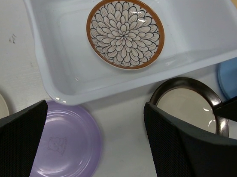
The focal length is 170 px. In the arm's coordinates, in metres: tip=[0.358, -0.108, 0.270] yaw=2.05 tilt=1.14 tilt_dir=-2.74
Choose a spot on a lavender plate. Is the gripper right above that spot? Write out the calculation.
Lavender plate: at (65, 147)
Where the gripper would land: (82, 118)
Offset right in the image ≈ -0.037 m
Offset up in the image ≈ -0.065 m
Image right, in the arm's axes = (cos(yaw), sin(yaw)) = (cos(2.05), sin(2.05)) = (-0.461, 0.887)
Image up, in the arm's axes = (-sin(yaw), cos(yaw)) = (-0.887, -0.461)
Move = offset right × image right + offset up × image up = -0.037 × (-0.461, 0.887) + (-0.065) × (-0.887, -0.461) = (0.075, -0.003) m
New position = tip + move = (0.358, -0.108) + (0.075, -0.003) = (0.433, -0.111) m
Length of the move = √(0.075² + (-0.003)²) = 0.075 m
Lined up (within 0.02 m)? 0.075 ≥ 0.02, so no
